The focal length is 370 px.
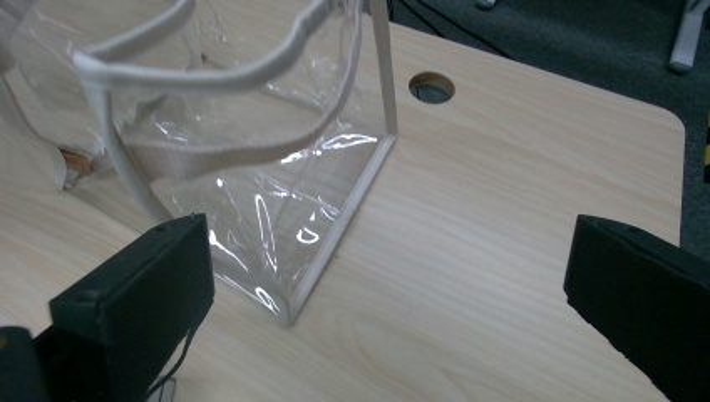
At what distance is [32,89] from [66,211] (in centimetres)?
17.2

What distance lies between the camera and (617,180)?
13.19 inches

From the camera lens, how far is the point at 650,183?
0.333 meters

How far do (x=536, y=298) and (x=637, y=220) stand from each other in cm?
12.5

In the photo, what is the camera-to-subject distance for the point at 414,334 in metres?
0.265

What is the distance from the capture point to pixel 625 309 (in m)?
0.071

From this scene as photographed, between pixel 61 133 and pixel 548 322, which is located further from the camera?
pixel 61 133

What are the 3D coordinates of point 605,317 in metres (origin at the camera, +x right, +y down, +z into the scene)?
(0.053, 0.025, 0.076)

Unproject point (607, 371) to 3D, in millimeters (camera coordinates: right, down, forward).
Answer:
(178, 120, 255)

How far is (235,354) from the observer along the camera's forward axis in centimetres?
25.7

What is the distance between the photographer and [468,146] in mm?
353

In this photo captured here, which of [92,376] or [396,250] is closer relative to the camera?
[92,376]

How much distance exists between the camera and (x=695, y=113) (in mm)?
1213

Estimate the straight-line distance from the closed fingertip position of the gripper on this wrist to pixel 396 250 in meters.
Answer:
0.190

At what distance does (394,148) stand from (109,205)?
0.853 feet

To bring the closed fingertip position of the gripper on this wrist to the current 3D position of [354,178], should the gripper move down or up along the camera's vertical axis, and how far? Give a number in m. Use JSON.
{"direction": "up", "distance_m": 0.027}

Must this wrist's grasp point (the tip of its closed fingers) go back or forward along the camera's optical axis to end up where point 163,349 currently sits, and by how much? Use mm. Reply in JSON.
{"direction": "back", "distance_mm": 46}

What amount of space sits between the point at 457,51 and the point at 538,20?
129.7cm

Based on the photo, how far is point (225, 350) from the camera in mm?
258

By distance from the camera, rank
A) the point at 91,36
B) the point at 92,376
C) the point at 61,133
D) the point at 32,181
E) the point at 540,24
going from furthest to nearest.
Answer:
1. the point at 540,24
2. the point at 91,36
3. the point at 61,133
4. the point at 32,181
5. the point at 92,376

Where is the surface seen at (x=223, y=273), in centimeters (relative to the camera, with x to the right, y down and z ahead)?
(-10.3, 5.8, 28.7)

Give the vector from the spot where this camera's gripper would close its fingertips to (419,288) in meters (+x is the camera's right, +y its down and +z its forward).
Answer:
(0.042, 0.062, 0.170)

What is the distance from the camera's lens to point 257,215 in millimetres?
313

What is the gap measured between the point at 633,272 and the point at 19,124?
1.610 feet

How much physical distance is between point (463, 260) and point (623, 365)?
0.427 feet

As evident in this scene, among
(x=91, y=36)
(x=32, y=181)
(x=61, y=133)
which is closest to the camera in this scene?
(x=32, y=181)

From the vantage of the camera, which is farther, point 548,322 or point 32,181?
point 32,181
